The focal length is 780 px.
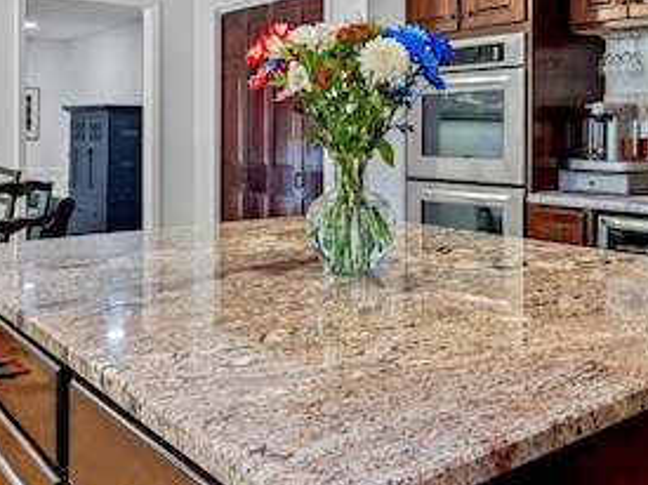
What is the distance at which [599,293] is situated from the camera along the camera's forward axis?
153cm

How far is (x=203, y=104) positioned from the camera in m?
5.34

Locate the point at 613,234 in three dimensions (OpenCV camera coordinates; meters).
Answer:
(1.21, -0.05, 3.44)

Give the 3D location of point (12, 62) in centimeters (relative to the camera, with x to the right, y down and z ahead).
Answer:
(-188, -109, 448)

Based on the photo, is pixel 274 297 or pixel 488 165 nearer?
pixel 274 297

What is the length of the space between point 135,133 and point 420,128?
3.49 meters

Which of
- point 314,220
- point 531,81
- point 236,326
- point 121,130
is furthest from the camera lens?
point 121,130

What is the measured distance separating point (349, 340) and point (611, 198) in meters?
2.69

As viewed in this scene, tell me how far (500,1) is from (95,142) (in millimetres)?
4437

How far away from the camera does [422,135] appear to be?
421cm

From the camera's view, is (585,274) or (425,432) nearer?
(425,432)

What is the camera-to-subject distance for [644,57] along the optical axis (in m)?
3.89

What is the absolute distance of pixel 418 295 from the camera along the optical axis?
1496mm

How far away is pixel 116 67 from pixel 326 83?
6504 millimetres

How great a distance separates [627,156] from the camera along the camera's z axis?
12.7ft

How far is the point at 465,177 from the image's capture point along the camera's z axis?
3.99 meters

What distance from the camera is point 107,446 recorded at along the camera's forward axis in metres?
1.04

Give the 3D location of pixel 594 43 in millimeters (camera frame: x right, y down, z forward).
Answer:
(1358, -1018, 4020)

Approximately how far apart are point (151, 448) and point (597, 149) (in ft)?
11.2

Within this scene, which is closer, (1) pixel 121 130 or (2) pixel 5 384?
(2) pixel 5 384

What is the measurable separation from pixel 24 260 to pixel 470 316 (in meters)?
0.99

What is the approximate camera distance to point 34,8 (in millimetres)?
6041

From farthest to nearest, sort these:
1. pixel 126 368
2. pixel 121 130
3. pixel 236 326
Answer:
pixel 121 130
pixel 236 326
pixel 126 368
